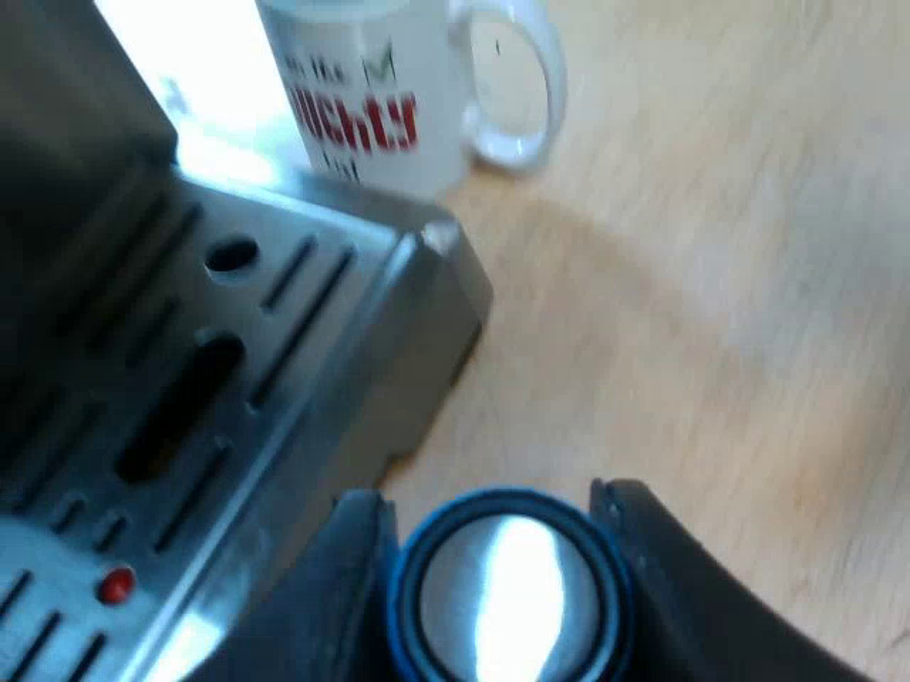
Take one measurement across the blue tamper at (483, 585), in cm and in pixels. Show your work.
Physical span ≈ 2.5 cm
Edges: (390, 585), (630, 585)
Span in the image = 630 - 390 = 240 px
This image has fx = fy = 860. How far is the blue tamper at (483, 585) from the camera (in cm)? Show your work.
Distance = focal length × physical span / span in the image = 860 × 2.5 / 240 = 9.0 cm
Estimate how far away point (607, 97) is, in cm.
40.9
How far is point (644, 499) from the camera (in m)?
0.110
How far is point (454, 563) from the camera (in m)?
0.091
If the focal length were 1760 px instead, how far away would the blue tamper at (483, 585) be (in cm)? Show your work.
Distance = focal length × physical span / span in the image = 1760 × 2.5 / 240 = 18.3 cm
